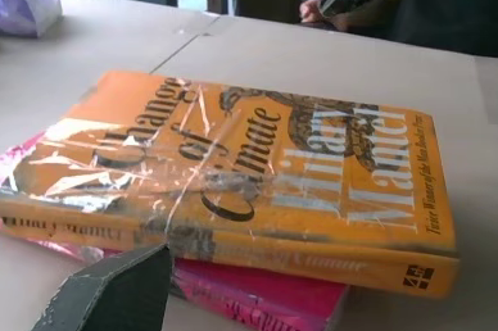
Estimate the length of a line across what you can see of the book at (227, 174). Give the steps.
Actual span ≈ 21.9 cm
Edge pixels: (34, 147), (450, 207)
Span in pixels = √((450 - 34)² + (207 - 147)²) = 420 px
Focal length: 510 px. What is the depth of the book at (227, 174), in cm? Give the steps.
Distance from the camera = focal length · actual span / span in pixels = 510 · 21.9 / 420 = 26.6 cm
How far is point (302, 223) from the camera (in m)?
0.229
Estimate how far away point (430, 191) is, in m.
0.256
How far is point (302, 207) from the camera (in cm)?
23.8
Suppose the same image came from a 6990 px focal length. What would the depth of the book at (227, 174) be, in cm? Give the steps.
Distance from the camera = focal length · actual span / span in pixels = 6990 · 21.9 / 420 = 364.5 cm
